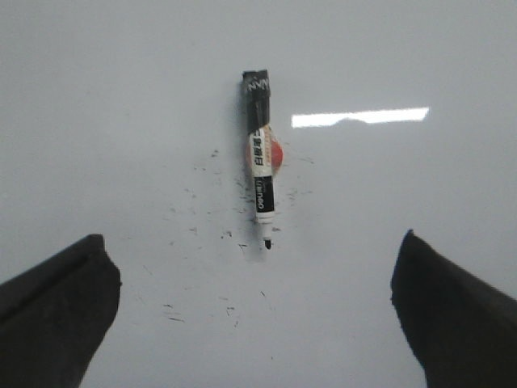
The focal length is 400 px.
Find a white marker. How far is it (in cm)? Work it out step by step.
Location: (255, 81)
Edges: (255, 71), (270, 248)
Size in the image = √((270 - 255)² + (248 - 71)²) = 178 px
Real size ≈ 13.5 cm
Distance = focal length × real size / size in the image = 400 × 13.5 / 178 = 30.3 cm
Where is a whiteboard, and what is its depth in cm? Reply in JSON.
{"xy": [123, 133], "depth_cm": 32.5}
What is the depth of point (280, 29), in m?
0.315
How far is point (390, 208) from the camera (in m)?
0.326
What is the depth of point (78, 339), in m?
0.082
